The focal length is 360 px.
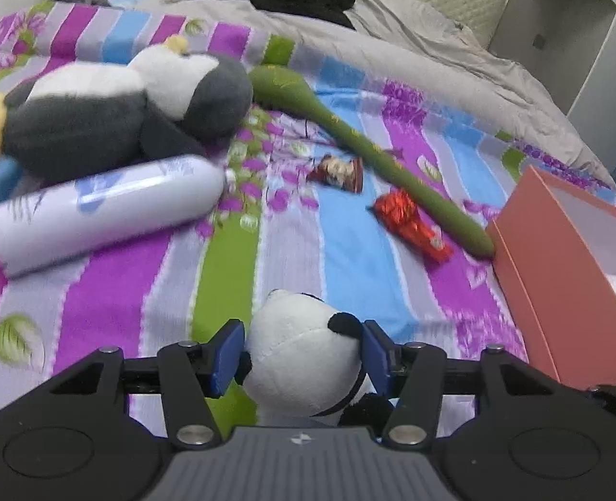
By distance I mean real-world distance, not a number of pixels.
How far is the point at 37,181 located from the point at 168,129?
0.16 m

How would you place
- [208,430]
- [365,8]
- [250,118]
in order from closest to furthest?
[208,430] → [250,118] → [365,8]

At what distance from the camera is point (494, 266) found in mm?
389

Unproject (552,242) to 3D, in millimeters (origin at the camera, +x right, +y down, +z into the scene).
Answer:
(243, -7, 297)

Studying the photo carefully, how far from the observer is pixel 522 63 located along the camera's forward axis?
172.5cm

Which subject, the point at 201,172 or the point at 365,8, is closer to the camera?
the point at 201,172

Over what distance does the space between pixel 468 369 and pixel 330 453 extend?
58mm

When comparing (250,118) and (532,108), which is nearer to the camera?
(250,118)

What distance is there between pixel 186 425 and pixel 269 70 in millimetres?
554

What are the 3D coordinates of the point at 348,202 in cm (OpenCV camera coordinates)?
(4.6, -5.4, 39.8)

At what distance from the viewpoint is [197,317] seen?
0.802 feet

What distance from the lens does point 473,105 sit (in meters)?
0.62

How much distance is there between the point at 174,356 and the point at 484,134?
660 mm

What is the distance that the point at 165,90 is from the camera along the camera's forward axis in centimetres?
32.0

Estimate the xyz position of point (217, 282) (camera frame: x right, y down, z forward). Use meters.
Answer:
(-0.073, 0.026, 0.285)

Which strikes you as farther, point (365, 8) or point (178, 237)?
point (365, 8)

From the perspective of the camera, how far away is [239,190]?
367 mm

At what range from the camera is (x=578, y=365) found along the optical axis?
9.14 inches

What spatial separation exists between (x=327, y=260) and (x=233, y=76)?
0.23m

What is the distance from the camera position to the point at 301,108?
496 millimetres

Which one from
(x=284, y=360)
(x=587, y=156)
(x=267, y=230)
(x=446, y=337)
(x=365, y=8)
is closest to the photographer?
(x=284, y=360)

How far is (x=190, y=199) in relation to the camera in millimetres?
306

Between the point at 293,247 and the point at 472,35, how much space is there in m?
1.28
